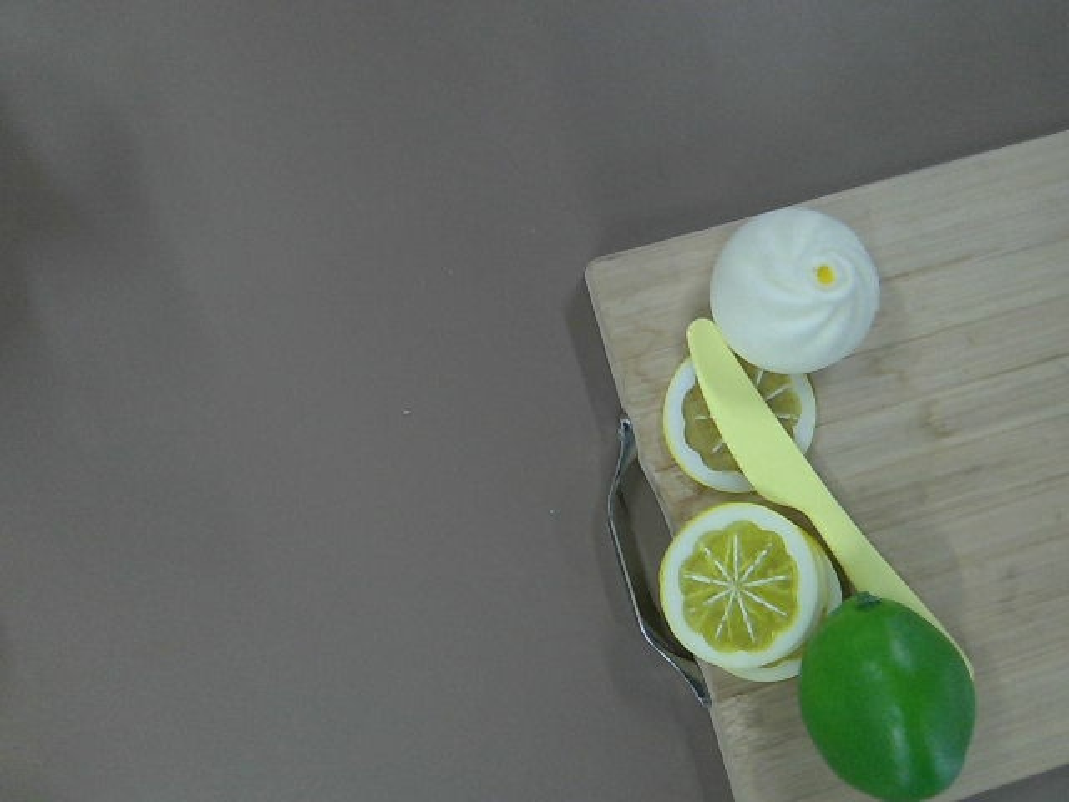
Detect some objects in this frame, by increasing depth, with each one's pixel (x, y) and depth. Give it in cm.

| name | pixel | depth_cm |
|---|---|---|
| green lime | [886, 697] | 24.8 |
| white steamed bun | [794, 291] | 26.0 |
| lemon slice | [742, 585] | 27.7 |
| lemon slice | [787, 667] | 28.4 |
| yellow plastic knife | [762, 450] | 28.6 |
| lemon slice | [690, 435] | 29.1 |
| wooden cutting board | [944, 436] | 30.0 |

